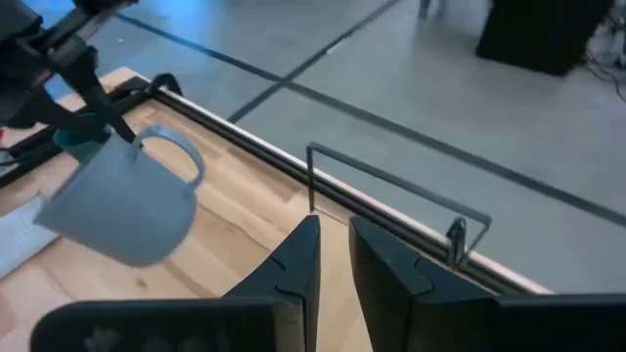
In the photo, the mug near <120, 208> is found to the left of the gripper.
Straight-line range from the fingertips to the handle near <155, 131>: 18 cm.
Seen from the camera, the mug near <120, 208> lies at a depth of 23 cm.
